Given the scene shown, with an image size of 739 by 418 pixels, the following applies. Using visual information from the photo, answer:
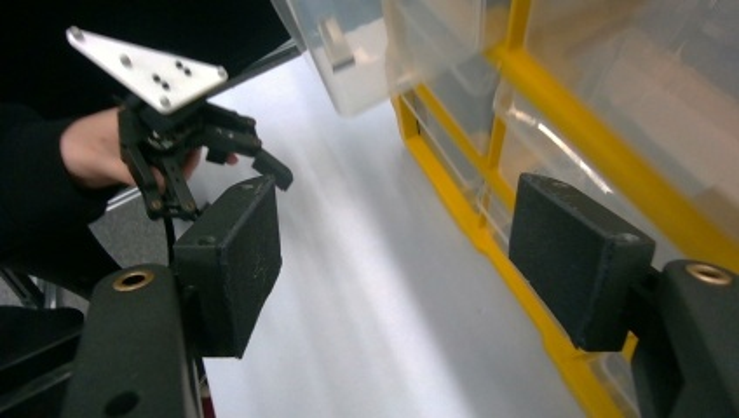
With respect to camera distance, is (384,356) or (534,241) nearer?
(534,241)

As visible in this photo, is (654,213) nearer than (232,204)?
No

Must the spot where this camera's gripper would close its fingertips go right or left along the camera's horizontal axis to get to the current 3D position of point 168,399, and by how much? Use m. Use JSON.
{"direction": "left", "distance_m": 0.035}

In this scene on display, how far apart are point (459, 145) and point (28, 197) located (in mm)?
348

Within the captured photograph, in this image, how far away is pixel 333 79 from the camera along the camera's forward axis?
5.98 inches

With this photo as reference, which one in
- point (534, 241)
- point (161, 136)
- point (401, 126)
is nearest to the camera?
point (534, 241)

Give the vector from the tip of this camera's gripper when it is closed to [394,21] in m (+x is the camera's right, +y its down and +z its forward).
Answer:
(0.001, -0.080, 0.031)

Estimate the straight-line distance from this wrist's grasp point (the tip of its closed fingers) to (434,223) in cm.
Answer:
26.1

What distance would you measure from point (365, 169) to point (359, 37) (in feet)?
0.89

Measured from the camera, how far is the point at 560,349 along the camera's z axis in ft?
0.91

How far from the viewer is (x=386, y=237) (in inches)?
14.64

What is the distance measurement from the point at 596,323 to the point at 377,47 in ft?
0.40

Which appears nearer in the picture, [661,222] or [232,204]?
[232,204]

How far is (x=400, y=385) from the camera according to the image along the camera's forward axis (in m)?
0.31

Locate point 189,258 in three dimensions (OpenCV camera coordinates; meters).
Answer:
(-0.033, 0.009, 0.070)

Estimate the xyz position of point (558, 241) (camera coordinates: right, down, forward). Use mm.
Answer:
(44, 7, 87)

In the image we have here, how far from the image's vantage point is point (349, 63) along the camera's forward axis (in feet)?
0.49

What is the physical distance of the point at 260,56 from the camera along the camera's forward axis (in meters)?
1.28

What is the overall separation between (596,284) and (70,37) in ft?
1.00

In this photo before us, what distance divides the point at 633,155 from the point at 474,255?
0.23 m

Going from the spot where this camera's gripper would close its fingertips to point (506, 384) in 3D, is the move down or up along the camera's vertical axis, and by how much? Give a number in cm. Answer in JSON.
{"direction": "down", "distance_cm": 12.7}

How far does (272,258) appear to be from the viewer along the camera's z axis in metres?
0.10

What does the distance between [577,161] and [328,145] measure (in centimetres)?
32.3

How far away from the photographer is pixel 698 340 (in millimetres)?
55

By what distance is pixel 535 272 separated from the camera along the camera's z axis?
0.10 meters

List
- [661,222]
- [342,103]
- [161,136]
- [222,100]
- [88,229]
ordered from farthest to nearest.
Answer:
[222,100] > [88,229] > [161,136] > [342,103] > [661,222]

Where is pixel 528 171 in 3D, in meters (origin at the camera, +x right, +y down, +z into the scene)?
(0.089, -0.021, 0.209)
